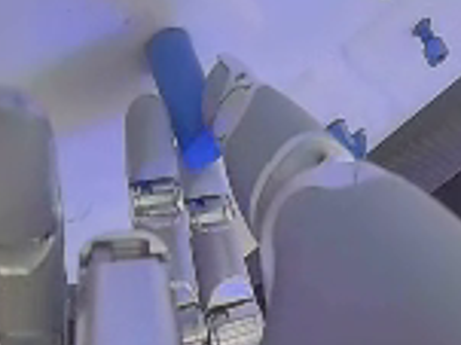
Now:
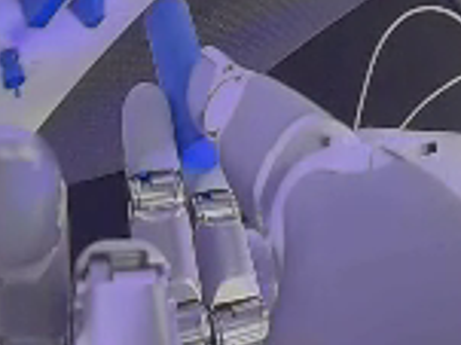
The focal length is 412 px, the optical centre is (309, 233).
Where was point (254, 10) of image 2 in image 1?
[441, 146]
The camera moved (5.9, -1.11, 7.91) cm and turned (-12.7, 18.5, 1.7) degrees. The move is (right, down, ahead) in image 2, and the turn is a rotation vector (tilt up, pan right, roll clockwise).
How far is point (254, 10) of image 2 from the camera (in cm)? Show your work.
Match in image 1: (441, 146)
Lens distortion: too large to triangulate
Depth ~ 41.8 cm
